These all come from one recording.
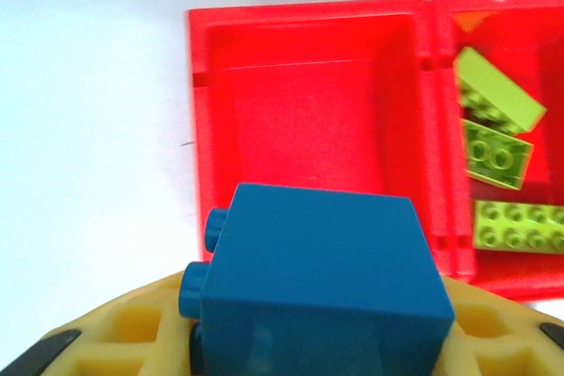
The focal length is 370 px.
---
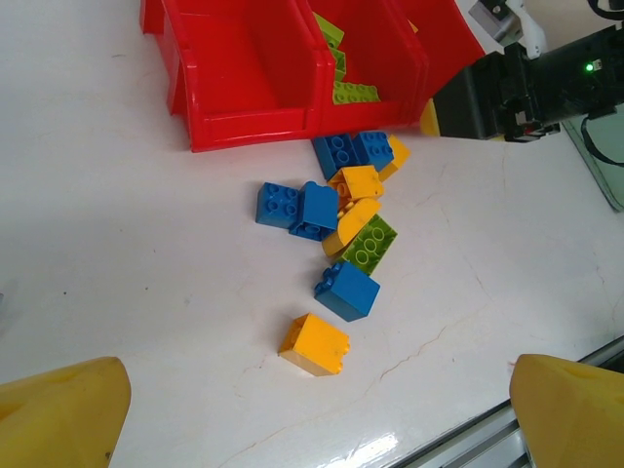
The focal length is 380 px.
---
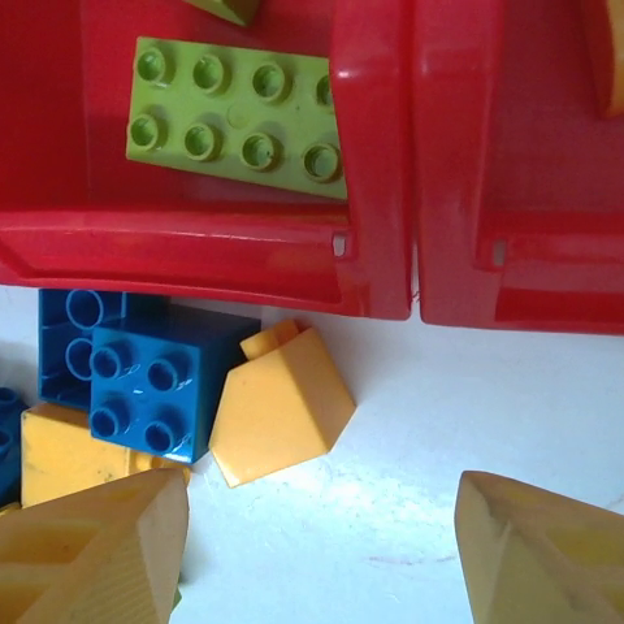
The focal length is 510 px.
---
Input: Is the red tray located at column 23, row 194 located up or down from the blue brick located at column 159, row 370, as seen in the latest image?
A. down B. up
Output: B
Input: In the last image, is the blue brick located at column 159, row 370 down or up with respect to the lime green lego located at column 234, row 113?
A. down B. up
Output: A
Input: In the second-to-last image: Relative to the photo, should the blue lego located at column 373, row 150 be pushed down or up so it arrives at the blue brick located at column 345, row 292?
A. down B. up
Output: A
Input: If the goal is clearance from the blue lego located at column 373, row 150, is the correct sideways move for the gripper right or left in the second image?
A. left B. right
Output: A
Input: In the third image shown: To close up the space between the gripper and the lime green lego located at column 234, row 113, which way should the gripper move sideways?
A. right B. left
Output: B
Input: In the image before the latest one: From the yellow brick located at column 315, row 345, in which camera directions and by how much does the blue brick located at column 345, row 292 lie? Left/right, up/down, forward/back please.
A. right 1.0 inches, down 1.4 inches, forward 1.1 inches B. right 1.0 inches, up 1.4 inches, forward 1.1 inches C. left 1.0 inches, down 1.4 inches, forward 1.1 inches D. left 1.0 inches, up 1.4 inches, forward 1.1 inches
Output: B
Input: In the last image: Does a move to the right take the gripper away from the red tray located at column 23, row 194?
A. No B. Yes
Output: B
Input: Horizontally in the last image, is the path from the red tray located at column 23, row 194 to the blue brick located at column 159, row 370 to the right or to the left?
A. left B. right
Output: B
